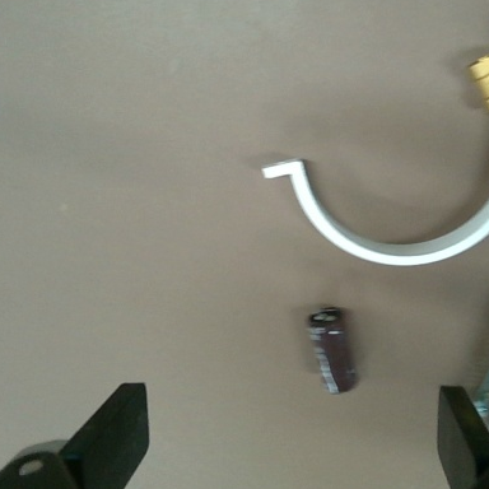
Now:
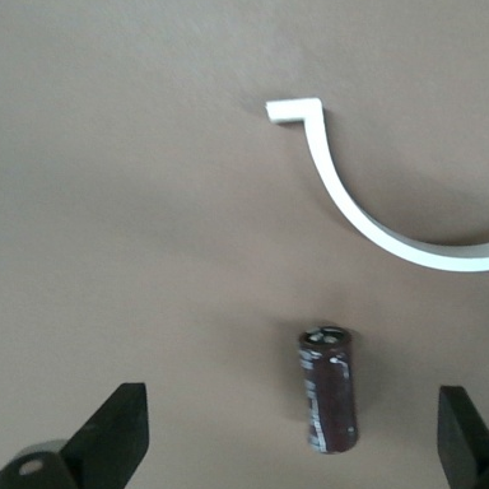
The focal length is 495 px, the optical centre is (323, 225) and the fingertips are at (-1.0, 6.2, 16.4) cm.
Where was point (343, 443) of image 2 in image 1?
[347, 386]
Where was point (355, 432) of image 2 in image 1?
[356, 376]
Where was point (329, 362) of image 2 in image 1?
[331, 333]
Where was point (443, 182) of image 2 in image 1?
[397, 200]
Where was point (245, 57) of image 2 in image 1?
[242, 132]
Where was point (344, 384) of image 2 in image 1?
[344, 346]
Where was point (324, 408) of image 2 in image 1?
[331, 364]
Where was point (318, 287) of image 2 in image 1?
[316, 280]
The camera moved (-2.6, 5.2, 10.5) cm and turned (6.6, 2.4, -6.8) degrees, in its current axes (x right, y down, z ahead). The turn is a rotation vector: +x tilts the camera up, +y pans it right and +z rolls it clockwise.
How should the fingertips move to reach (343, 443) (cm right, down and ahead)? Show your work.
In image 1: (347, 386)
Lens distortion: small
With the camera's turn undone = (347, 386) rotated by (-6.6, -2.4, 6.8) degrees = (303, 452)
Parallax in x = 303 − 343 = -40 px
Pixels from centre = 303 − 323 = -20 px
Depth = (focal length × move right − pixels from centre × move ahead) ÷ parallax = (495 × (-2.6) − (-20) × 10.5) ÷ (-40) = (-1287 − (-210)) ÷ (-40) = -1077 ÷ (-40) = 26.9 cm
Right of the camera = (x − centre x) × depth ÷ focal length = (343 − 323) × 26.9 ÷ 495 = 1.1 cm
Down from the camera = (y − centre y) × depth ÷ focal length = (443 − 225) × 26.9 ÷ 495 = 11.8 cm
From the fingertips = (right, down, depth) − fingertips = (1.1, 11.8, 26.9) − (-1.0, 6.2, 16.4) = (2.1, 5.6, 10.5) cm
Between the fingers? no
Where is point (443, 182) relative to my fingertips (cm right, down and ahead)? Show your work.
In image 1: (397, 200)
Lens distortion: small
With the camera's turn undone = (397, 200) rotated by (-6.6, -2.4, 6.8) degrees = (375, 265)
Parallax in y = 265 − 182 = 83 px
Pixels from centre = 265 − 225 = 40 px
Depth = (focal length × move down − pixels from centre × move ahead) ÷ parallax = (495 × 5.2 − 40 × 10.5) ÷ 83 = (2574 − 420) ÷ 83 = 2154 ÷ 83 = 26.0 cm
Right of the camera = (x − centre x) × depth ÷ focal length = (443 − 323) × 26.0 ÷ 495 = 6.3 cm
Down from the camera = (y − centre y) × depth ÷ focal length = (182 − 225) × 26.0 ÷ 495 = -2.3 cm
From the fingertips = (right, down, depth) − fingertips = (6.3, -2.3, 26.0) − (-1.0, 6.2, 16.4) = (7.3, -8.5, 9.6) cm
Between the fingers? no
